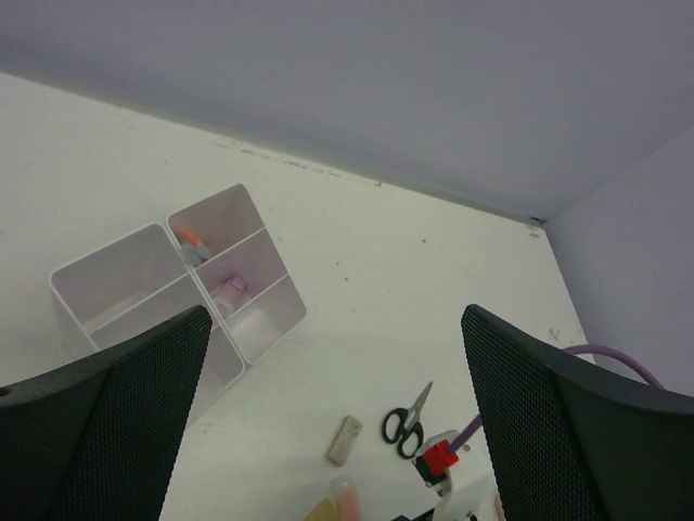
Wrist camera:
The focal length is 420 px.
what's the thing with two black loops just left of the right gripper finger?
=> A pair of scissors
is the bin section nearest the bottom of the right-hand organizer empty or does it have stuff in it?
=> Empty
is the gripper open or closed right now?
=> The gripper is open.
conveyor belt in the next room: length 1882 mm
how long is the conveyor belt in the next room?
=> The conveyor belt is 1882 mm long.
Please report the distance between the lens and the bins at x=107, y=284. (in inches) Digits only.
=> 14.6
